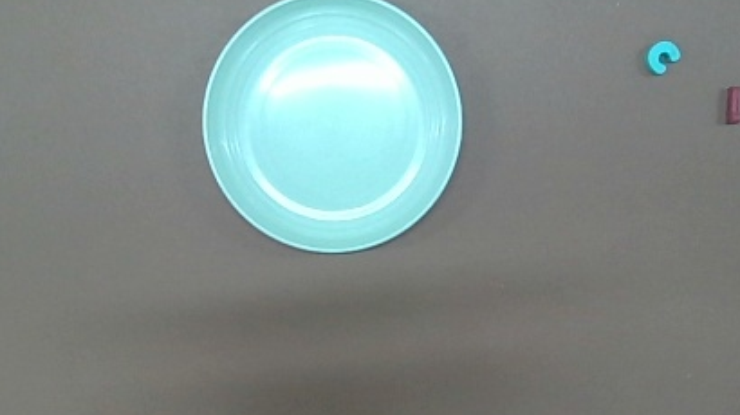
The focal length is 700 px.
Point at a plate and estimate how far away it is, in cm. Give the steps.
Location: (333, 110)
Edge pixels: (204, 121), (461, 121)
Span in the image = 461 - 204 = 257 px
Real span: about 19.6 cm
Depth = focal length * real span / span in the image = 700 * 19.6 / 257 = 53.4 cm
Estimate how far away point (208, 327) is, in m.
0.582
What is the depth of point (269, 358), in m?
0.586
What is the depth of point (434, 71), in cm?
53.2
